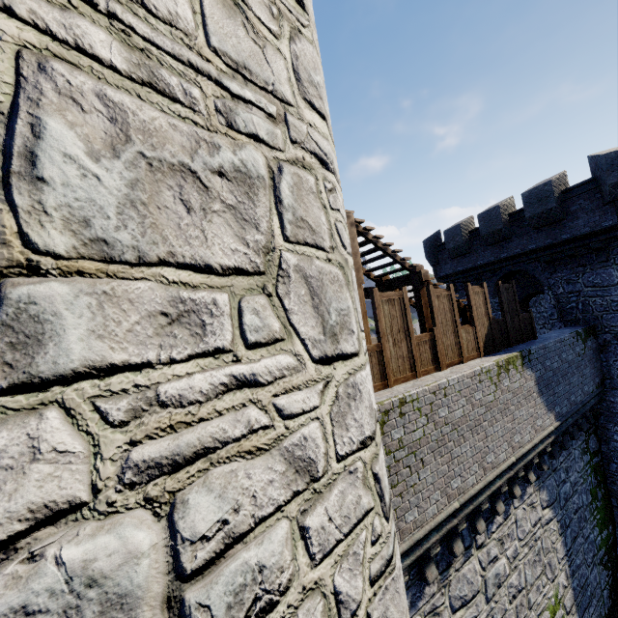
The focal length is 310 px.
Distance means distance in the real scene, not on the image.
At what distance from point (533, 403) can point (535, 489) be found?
109 inches

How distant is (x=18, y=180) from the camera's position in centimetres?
100

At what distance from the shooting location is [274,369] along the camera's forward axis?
5.58 ft

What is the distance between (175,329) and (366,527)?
186cm

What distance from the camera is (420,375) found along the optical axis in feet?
24.2

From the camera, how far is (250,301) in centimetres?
165

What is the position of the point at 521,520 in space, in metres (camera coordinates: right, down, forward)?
(6.04, 6.01, 8.77)

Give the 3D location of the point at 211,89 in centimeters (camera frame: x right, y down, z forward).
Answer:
(-53, -119, 168)

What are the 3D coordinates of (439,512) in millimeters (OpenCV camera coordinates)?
(2608, 4052, 6160)

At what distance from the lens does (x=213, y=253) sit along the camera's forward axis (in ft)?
4.99

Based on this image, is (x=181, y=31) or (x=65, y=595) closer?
(x=65, y=595)

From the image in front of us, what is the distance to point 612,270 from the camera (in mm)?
12641

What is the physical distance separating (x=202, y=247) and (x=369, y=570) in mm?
2289

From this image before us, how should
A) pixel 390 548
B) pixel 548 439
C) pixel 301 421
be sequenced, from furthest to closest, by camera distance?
pixel 548 439 > pixel 390 548 > pixel 301 421

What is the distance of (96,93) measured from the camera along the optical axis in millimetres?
1227

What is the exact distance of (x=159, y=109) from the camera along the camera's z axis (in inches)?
56.1

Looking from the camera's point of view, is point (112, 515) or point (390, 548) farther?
point (390, 548)

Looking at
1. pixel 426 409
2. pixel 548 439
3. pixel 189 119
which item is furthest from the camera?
pixel 548 439

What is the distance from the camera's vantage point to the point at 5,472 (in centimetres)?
88

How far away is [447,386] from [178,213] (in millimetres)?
6951

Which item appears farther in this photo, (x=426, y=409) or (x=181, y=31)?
(x=426, y=409)

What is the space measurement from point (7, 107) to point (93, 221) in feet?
1.33

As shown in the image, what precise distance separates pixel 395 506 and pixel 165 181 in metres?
6.22
